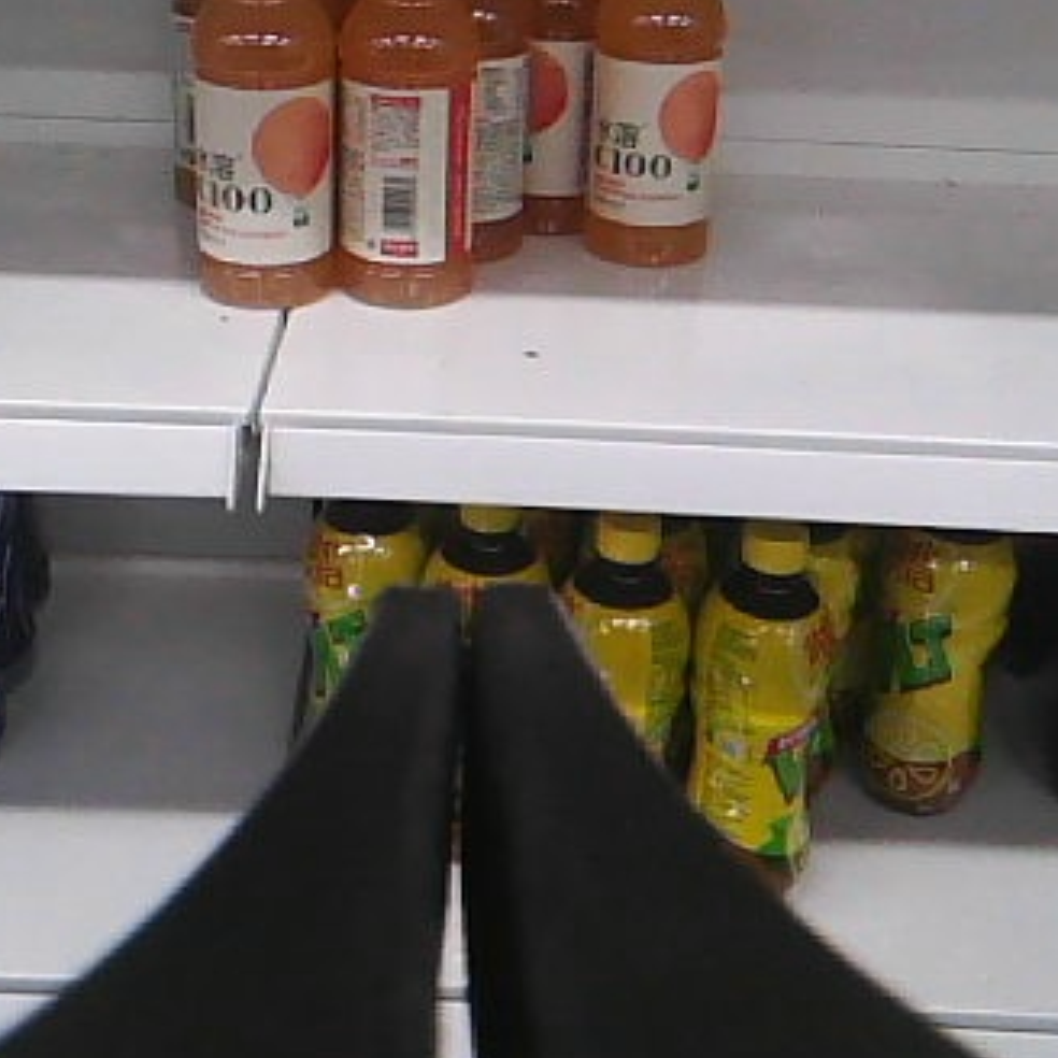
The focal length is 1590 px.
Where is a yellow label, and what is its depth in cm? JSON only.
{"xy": [762, 675], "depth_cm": 75.0}
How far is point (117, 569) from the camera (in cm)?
106.4
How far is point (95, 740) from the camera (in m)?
0.914
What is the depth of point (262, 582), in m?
1.063
